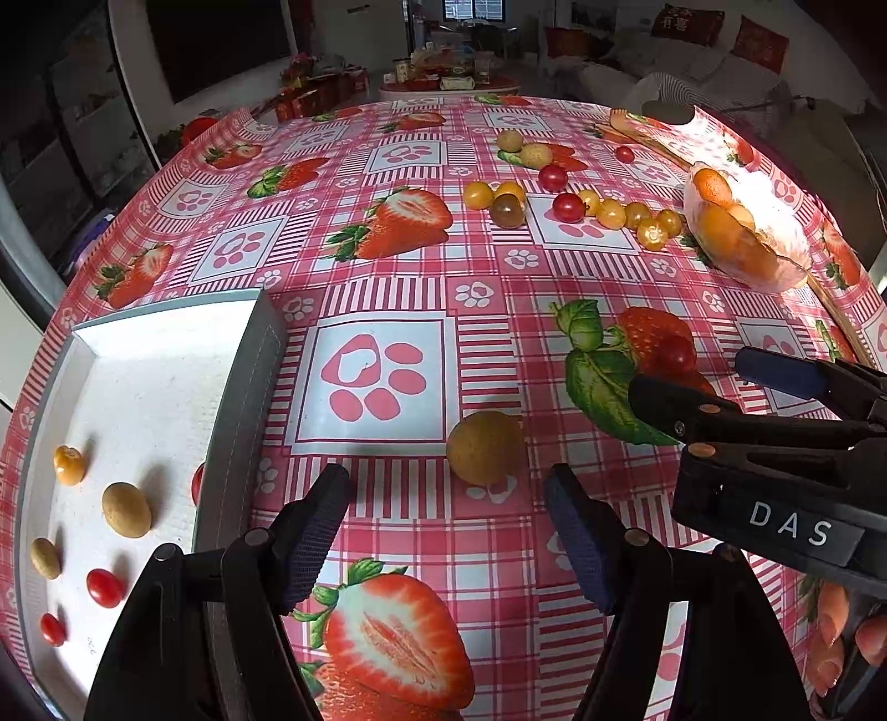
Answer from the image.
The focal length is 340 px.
Input: How wide is the yellow fruit at x=485, y=446, for grasping purposes (inches)? Just the number.
Output: 1.0
Input: Depth comparison between the yellow fruit at x=485, y=446 and the yellow tomato at x=478, y=193: which is farther?
Output: yellow tomato
Input: Tell me how far into the scene the white tray at x=158, y=389 sits, measured from the camera. In inches, please. Just the number.
Output: 5.8
